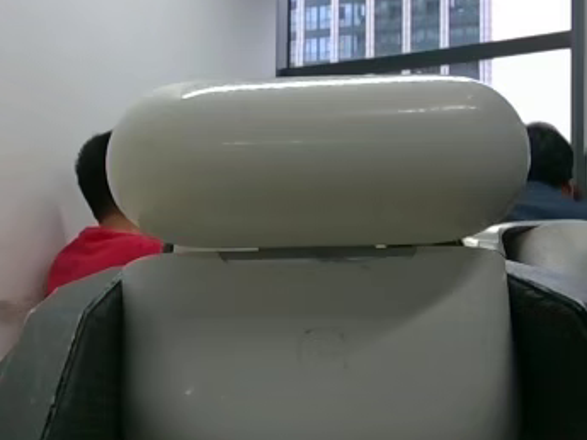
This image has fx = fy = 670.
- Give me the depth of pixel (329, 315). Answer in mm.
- The camera is 86 millimeters from pixel (329, 315).
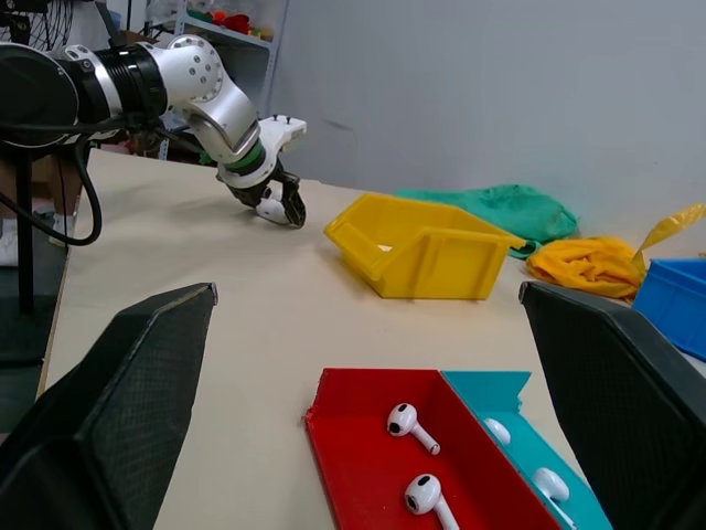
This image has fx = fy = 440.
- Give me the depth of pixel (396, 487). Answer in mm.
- The camera is 214 millimeters from pixel (396, 487).
